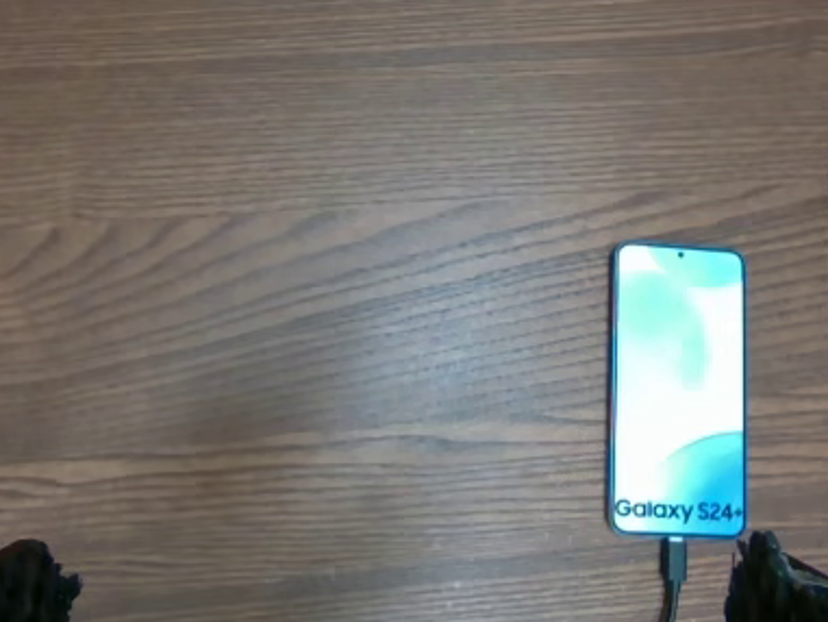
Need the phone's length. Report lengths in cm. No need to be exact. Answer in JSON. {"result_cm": 16}
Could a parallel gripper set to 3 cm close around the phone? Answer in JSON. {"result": false}
